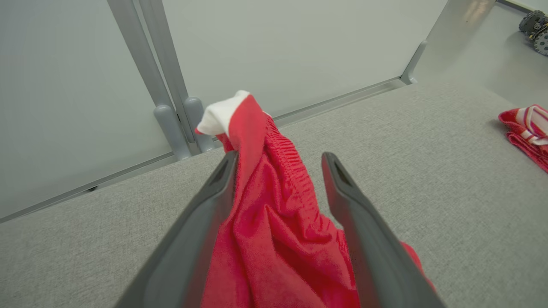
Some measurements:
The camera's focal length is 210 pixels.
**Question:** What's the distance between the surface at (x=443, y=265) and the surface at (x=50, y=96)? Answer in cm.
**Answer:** about 60.3 centimeters

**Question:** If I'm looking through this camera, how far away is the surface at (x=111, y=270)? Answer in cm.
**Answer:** about 16.0 centimeters

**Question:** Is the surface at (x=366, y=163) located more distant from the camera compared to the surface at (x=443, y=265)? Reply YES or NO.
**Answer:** YES

